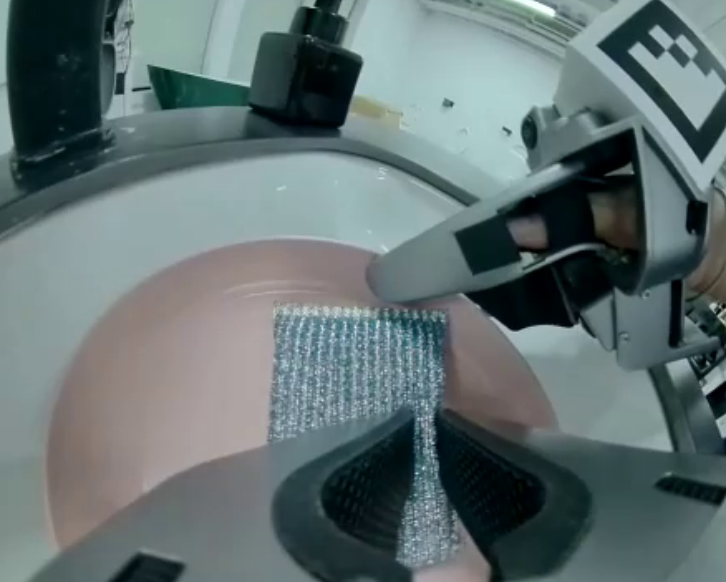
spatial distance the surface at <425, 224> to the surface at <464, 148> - 4.219 m.
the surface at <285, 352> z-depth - 0.132 m.
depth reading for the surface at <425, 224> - 0.211 m.
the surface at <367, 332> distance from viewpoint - 0.127 m.
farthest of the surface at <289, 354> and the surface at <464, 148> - The surface at <464, 148>.
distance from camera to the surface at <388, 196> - 0.212 m.
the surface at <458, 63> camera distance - 2.916 m.
